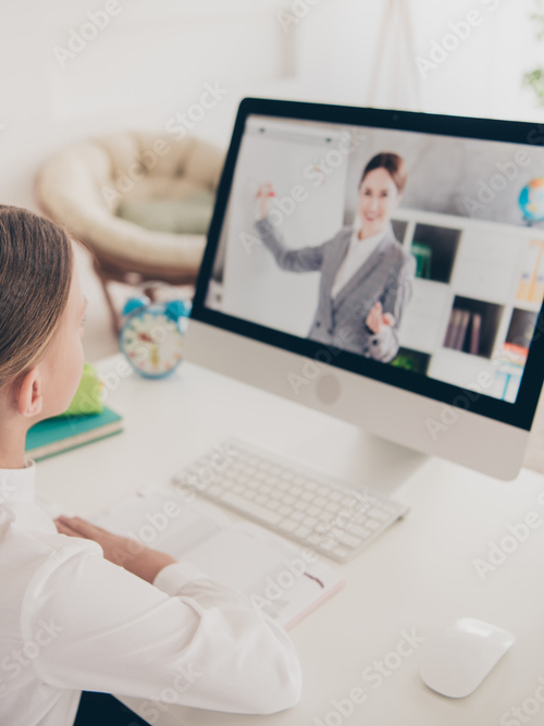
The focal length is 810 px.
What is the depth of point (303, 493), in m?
1.06
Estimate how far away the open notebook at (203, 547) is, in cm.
98.1
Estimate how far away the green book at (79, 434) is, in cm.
122.8
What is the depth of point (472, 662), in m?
0.81
